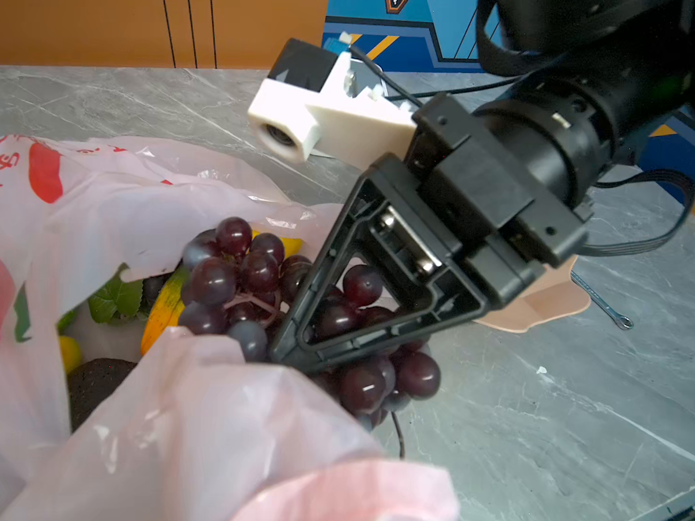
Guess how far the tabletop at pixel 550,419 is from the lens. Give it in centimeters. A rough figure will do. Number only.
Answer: 34
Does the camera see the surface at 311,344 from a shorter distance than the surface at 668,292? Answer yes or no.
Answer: yes
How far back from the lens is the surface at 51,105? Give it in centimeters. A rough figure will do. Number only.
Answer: 40
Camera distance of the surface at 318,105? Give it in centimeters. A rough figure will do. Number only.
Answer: 14
